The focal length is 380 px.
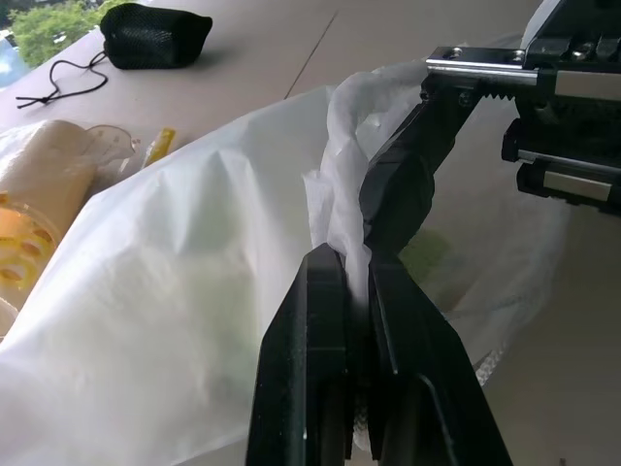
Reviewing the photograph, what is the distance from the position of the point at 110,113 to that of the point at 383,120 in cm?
36.9

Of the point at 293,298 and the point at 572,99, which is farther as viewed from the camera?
the point at 572,99

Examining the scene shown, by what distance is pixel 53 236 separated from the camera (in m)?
0.234

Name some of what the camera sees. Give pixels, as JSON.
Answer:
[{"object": "fabric", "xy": [427, 258]}]

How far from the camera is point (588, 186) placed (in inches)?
4.73

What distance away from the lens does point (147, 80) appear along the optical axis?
1.435 ft

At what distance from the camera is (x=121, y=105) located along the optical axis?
40.8cm

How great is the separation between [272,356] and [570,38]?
4.58 inches

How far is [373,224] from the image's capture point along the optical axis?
0.090 m

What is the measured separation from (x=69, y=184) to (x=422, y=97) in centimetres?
24.4

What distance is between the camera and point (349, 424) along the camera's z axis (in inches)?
2.43

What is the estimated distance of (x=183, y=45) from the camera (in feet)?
1.404

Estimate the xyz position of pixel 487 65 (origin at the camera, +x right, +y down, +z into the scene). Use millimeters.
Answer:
(57, -55, 123)

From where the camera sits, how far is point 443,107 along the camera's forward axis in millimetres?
130

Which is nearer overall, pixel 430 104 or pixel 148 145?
pixel 430 104

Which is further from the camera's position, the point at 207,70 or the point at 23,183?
the point at 207,70

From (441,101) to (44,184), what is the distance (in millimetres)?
249

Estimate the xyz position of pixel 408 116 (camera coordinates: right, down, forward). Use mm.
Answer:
(32, -40, 128)
